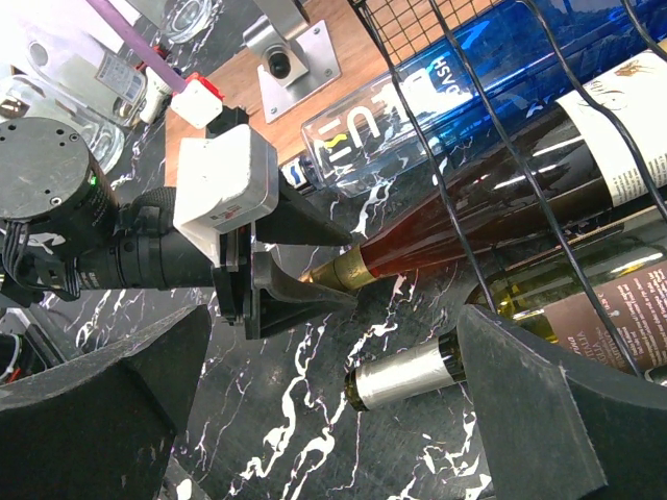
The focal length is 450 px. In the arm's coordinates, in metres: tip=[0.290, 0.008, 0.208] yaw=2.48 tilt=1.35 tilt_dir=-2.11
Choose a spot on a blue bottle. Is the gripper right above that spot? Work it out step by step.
Blue bottle: at (364, 145)
Going straight down, the gripper lands at: (483, 390)
Offset right in the image ≈ -0.044 m
Offset up in the image ≈ 0.174 m
Image right, in the arm's axes = (cos(yaw), sin(yaw)) = (cos(2.48), sin(2.48)) = (-0.789, 0.614)
Image up, in the arm's axes = (-sin(yaw), cos(yaw)) = (-0.614, -0.789)
Move = offset right × image right + offset up × image up = -0.044 × (-0.789, 0.614) + 0.174 × (-0.614, -0.789) = (-0.072, -0.164) m
Goal = tip + move = (0.290, 0.008) + (-0.072, -0.164) = (0.218, -0.156) m
Distance to move = √((-0.072)² + (-0.164)²) = 0.179 m
Lined up (within 0.02 m)? 0.179 ≥ 0.02, so no
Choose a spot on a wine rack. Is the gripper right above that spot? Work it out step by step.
Wine rack: at (406, 23)
Going straight down, the gripper lands at: (483, 390)
Offset right in the image ≈ -0.016 m
Offset up in the image ≈ 0.350 m
Image right, in the arm's axes = (cos(yaw), sin(yaw)) = (cos(2.48), sin(2.48)) = (-0.789, 0.614)
Image up, in the arm's axes = (-sin(yaw), cos(yaw)) = (-0.614, -0.789)
Move = offset right × image right + offset up × image up = -0.016 × (-0.789, 0.614) + 0.350 × (-0.614, -0.789) = (-0.202, -0.286) m
Goal = tip + move = (0.290, 0.008) + (-0.202, -0.286) = (0.088, -0.278) m
Distance to move = √((-0.202)² + (-0.286)²) = 0.350 m
Lined up (within 0.02 m)? 0.350 ≥ 0.02, so no
